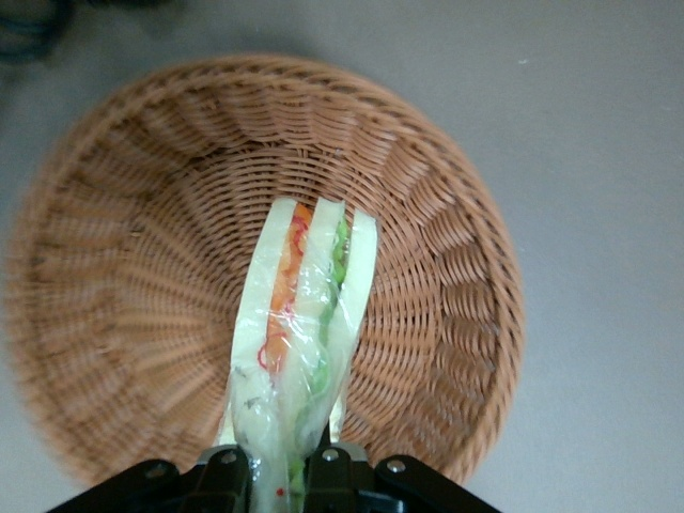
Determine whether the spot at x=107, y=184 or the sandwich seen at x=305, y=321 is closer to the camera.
The sandwich seen at x=305, y=321.
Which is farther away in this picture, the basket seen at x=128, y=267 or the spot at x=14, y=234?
The basket seen at x=128, y=267.
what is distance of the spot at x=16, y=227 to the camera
Around 21.7 cm.
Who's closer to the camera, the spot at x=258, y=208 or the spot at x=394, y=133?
The spot at x=394, y=133.
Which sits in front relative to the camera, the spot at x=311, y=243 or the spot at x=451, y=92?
The spot at x=311, y=243.
